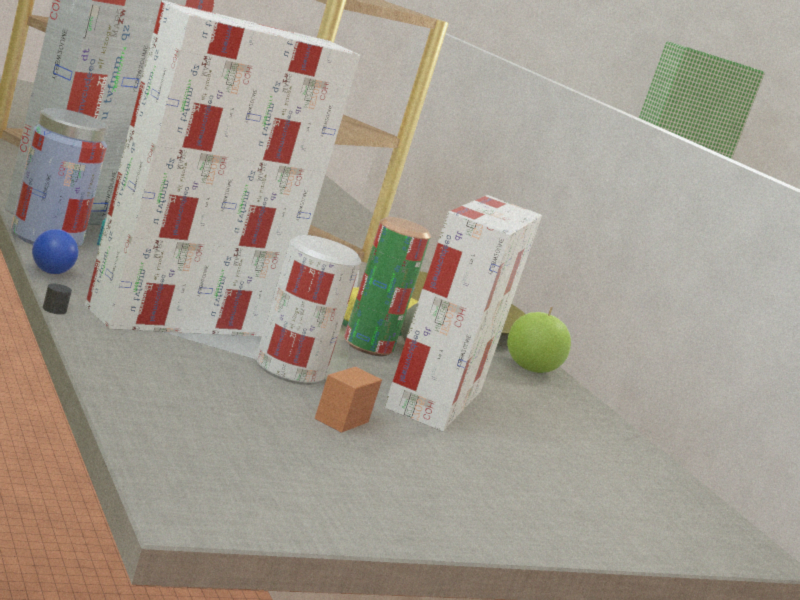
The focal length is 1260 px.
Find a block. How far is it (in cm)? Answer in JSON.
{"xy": [348, 399], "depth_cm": 104.8}
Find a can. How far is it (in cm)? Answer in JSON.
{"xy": [387, 286], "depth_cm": 124.8}
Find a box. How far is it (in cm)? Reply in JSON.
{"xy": [217, 173], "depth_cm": 112.0}
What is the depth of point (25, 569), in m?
2.33
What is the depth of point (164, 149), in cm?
107.9
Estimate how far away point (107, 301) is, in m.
1.12
